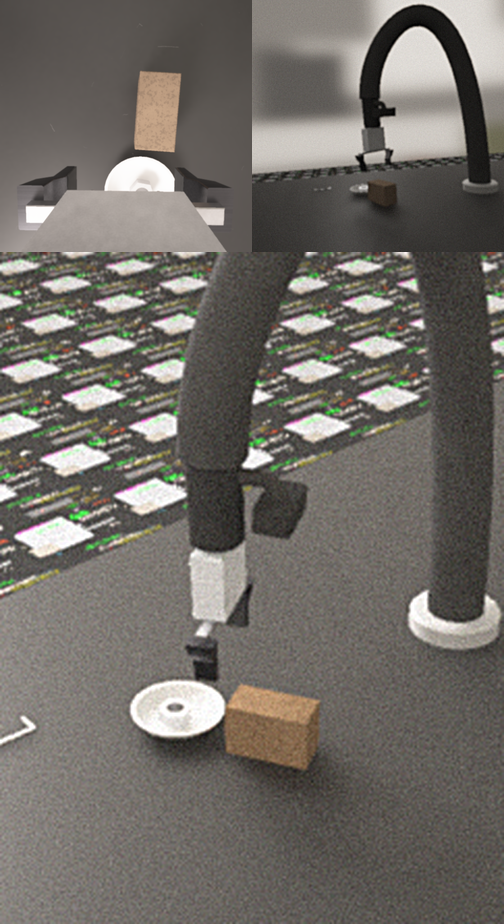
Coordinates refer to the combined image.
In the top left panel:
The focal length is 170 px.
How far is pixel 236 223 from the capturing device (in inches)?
8.40

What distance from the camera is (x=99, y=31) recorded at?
0.670 ft

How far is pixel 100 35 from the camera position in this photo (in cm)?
20.4

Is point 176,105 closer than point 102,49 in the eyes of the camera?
Yes

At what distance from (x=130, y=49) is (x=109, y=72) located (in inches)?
1.45

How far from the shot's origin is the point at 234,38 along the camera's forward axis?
7.87 inches

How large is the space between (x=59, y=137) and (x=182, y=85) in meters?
0.164

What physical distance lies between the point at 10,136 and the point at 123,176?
150 mm

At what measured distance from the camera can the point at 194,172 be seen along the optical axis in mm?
211

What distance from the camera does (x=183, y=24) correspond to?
0.201 m

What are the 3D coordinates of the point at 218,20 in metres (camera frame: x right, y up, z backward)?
(0.108, 0.122, -0.199)

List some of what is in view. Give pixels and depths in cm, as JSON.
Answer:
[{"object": "box", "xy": [157, 111], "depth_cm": 16.0}]

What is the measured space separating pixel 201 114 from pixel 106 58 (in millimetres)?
132

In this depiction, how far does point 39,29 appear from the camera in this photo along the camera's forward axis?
0.206 metres

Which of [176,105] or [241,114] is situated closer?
[176,105]

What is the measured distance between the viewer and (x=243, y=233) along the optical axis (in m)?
0.214

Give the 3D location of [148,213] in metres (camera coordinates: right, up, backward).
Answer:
(0.009, -0.034, -0.067)
